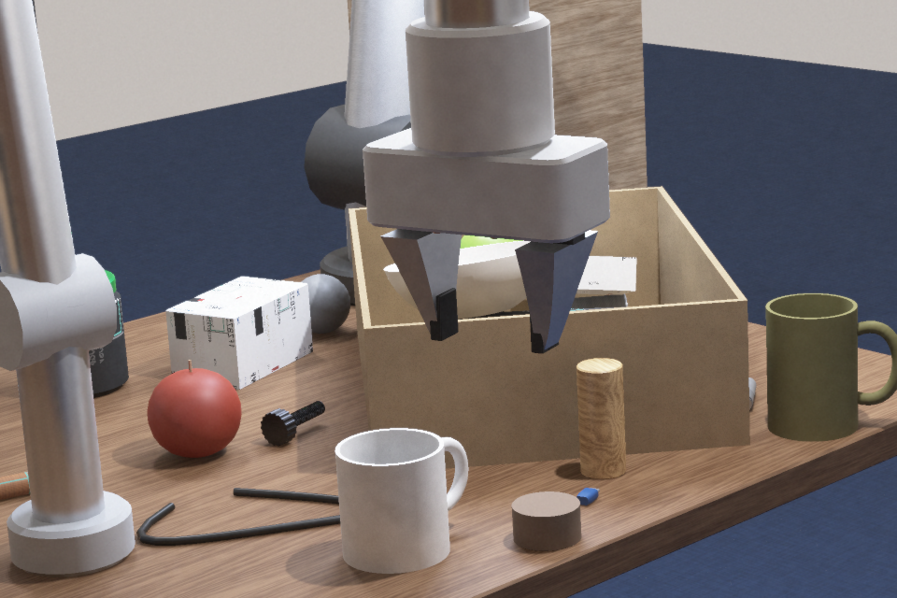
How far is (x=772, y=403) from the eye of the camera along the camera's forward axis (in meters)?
1.767

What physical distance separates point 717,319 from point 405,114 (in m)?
0.556

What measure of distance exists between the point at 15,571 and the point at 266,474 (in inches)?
9.50

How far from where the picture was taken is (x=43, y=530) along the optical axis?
1.564 meters

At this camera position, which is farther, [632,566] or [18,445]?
[18,445]

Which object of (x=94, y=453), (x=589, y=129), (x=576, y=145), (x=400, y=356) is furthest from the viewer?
(x=589, y=129)

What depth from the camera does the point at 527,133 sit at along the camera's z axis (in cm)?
109.0

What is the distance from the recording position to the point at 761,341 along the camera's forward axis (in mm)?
2012

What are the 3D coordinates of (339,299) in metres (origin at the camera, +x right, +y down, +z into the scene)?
(-0.103, 0.000, 2.089)

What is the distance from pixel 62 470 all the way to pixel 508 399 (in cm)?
36.3

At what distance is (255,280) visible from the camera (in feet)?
6.749

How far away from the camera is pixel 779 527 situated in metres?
3.436

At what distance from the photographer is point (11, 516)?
1.594m

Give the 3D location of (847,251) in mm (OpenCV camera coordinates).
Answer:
(900, -107, 4974)

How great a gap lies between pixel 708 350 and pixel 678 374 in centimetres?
3.0

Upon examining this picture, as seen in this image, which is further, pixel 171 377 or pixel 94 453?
pixel 171 377

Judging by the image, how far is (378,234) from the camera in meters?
2.089
